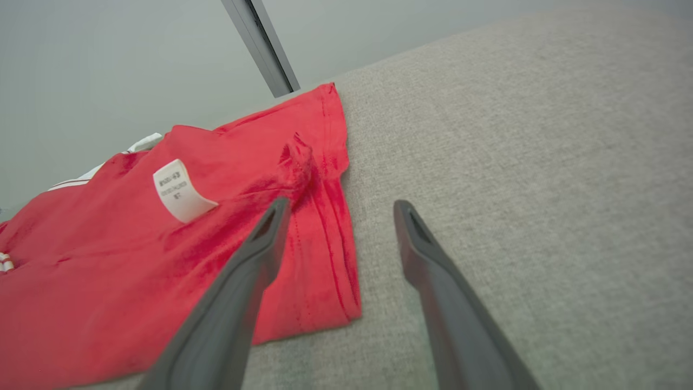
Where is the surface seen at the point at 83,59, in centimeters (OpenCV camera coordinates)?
(-53.3, -26.8, 51.0)

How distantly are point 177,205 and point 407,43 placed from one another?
0.563 metres

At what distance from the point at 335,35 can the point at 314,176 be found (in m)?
0.486

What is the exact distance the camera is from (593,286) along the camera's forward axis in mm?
91

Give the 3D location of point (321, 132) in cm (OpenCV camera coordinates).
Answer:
(-1.8, -4.4, 19.7)

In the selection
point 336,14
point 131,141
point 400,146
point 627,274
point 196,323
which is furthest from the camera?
point 131,141

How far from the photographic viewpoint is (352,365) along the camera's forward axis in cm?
9.6

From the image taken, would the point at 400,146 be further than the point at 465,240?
Yes

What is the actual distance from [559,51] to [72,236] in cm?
40.2

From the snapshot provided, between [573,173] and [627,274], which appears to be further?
[573,173]

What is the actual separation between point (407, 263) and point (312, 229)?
60 mm

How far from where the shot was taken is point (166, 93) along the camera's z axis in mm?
575

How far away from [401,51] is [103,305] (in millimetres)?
607

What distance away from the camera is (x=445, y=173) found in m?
0.143

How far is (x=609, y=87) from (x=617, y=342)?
0.500 ft

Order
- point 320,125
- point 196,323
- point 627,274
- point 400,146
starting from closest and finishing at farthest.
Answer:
point 196,323
point 627,274
point 400,146
point 320,125

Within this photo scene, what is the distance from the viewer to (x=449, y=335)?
0.202 ft

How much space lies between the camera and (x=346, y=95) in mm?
249

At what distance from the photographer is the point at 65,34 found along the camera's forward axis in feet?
1.563

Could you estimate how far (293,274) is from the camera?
0.120 metres

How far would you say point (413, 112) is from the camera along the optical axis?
0.191 metres

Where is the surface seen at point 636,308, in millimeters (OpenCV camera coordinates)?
(98, 39, 83)
